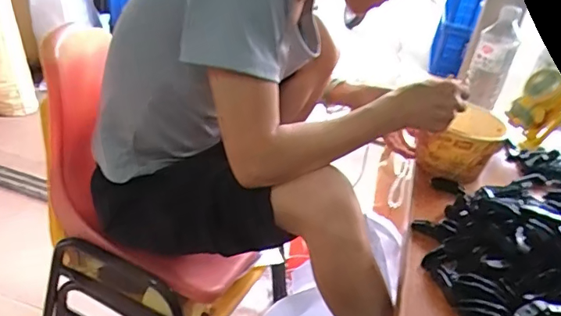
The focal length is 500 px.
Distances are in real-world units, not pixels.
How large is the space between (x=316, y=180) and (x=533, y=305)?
262 mm

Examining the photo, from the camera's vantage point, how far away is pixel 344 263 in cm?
62.6

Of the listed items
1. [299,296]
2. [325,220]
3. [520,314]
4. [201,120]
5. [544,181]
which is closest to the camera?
[520,314]

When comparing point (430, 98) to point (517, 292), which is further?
point (430, 98)

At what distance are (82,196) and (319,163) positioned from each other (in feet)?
1.341

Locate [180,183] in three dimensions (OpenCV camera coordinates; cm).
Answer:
(-14.7, 3.7, 72.9)

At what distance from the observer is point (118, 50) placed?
2.550ft

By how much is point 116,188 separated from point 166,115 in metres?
0.155

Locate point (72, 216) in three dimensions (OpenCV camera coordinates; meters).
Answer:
(-0.339, 0.095, 0.811)

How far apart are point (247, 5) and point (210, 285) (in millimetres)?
428

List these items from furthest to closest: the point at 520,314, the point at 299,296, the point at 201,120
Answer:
the point at 299,296 > the point at 201,120 > the point at 520,314

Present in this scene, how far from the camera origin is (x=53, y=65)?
76.5 centimetres

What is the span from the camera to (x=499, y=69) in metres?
0.973

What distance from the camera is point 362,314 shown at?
0.657 meters

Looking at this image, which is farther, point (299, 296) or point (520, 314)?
point (299, 296)

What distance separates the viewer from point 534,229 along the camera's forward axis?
1.870ft

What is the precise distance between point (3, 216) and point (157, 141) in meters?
0.981

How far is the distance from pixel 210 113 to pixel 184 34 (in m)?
0.112

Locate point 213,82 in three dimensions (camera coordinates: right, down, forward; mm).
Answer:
(-80, -90, 594)

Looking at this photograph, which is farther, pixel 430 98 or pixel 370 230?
pixel 370 230

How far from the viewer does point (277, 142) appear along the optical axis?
59.1 cm

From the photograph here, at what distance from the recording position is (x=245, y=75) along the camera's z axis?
0.565 m

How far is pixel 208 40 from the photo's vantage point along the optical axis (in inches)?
28.04
